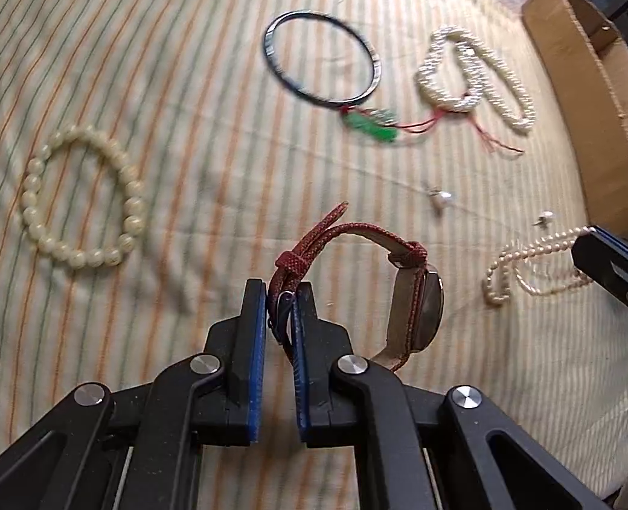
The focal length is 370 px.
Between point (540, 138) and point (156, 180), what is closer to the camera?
point (156, 180)

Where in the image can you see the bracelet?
(78, 197)

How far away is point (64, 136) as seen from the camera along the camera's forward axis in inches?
5.09

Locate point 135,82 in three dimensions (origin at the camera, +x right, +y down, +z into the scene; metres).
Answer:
(-0.083, -0.079, 0.146)

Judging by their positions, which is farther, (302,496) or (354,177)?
(354,177)

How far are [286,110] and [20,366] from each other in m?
0.169

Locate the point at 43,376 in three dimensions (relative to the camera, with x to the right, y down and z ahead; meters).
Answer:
(-0.105, 0.054, 0.115)

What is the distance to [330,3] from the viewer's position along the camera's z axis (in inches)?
7.76

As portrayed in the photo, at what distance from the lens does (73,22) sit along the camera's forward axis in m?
0.136

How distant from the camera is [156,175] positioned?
0.472ft

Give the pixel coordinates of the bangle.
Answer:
[374, 58]

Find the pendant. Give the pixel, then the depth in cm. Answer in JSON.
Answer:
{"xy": [374, 128], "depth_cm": 18.7}

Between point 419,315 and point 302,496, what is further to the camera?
point 302,496

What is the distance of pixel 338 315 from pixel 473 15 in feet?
0.891

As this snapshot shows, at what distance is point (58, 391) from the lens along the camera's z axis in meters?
0.117

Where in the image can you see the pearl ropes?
[474,76]

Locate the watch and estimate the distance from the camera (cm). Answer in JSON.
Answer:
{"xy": [401, 300], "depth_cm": 12.5}

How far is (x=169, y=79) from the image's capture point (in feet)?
0.499

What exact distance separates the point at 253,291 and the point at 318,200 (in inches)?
2.73

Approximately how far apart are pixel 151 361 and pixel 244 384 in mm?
75

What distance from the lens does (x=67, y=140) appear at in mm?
131

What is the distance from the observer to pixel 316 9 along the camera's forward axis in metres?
0.192
